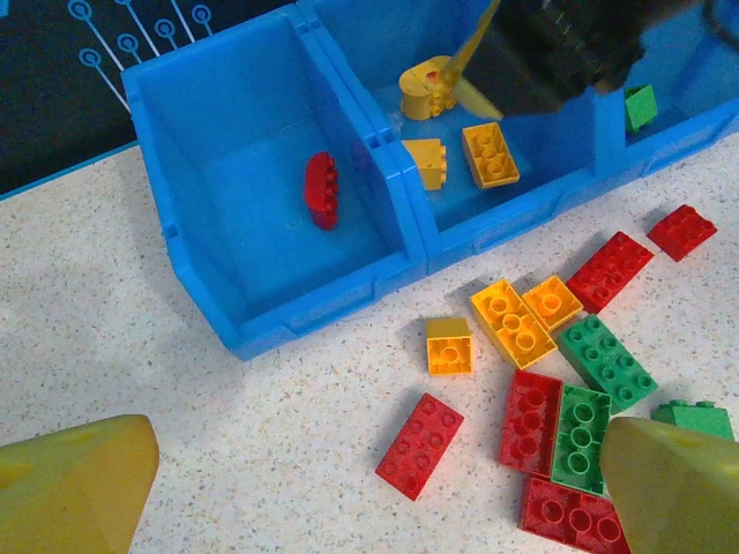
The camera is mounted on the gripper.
On which side of the gripper's jaws does the yellow brick near x=447, y=335 appear in the photo, left or right? Answer in JSON.
Answer:
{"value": "right"}
If the yellow lego near x=489, y=156 is moved to line up with the still gripper, must that move be to the right? Answer in JSON.
Answer:
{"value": false}
For moving the red lego near x=427, y=433 to the yellow brick near x=447, y=335, state the direction in the image: up or down. Answer in JSON.
Answer:
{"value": "up"}
